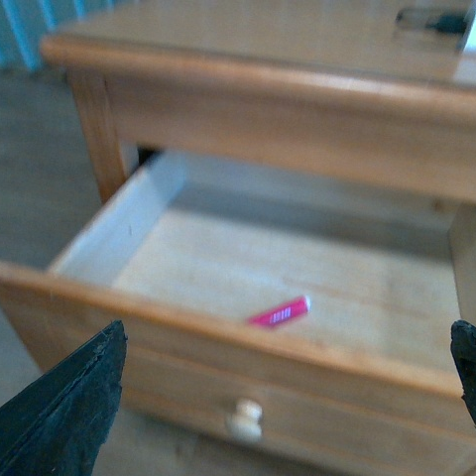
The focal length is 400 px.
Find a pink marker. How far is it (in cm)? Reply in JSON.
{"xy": [296, 307], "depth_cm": 36.5}
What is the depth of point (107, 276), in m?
0.375
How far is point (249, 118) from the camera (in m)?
0.324
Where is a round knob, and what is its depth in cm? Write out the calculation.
Pixel: (243, 423)
Edges: (243, 399), (243, 440)
Size in pixels = 440 - 399 = 41 px
Actual size: about 2.5 cm
Depth = focal length * actual size / size in pixels = 400 * 2.5 / 41 = 24.4 cm
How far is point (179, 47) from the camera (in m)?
0.311
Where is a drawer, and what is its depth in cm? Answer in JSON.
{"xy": [205, 242], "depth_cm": 43.9}
